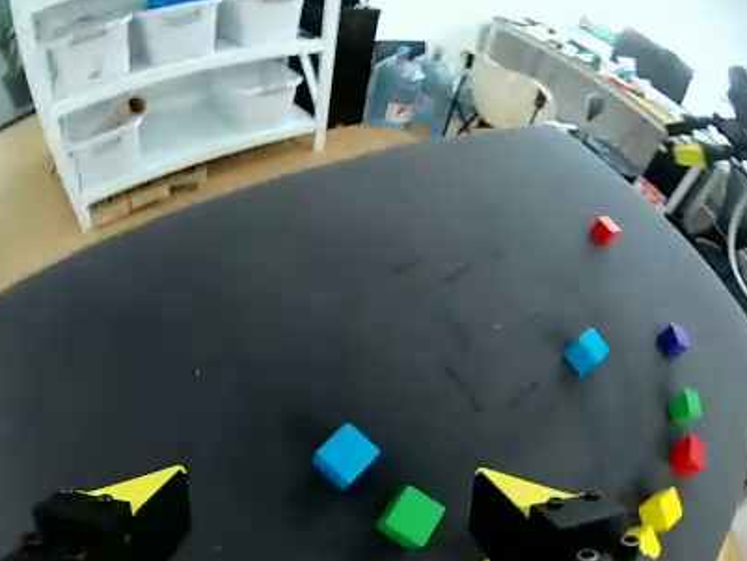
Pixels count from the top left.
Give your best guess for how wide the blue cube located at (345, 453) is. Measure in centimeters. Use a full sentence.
From the image, the width of the blue cube located at (345, 453) is estimated at 3.6 cm.
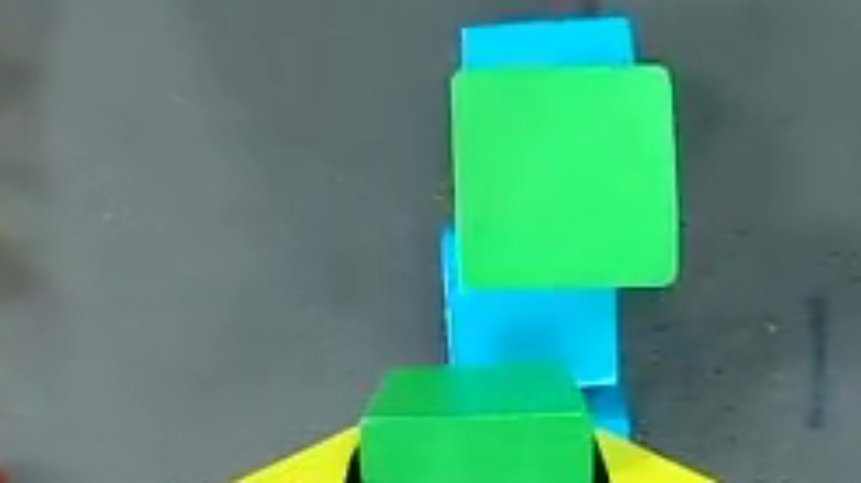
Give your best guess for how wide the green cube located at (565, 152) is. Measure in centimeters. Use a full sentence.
From the image, the width of the green cube located at (565, 152) is estimated at 2.9 cm.
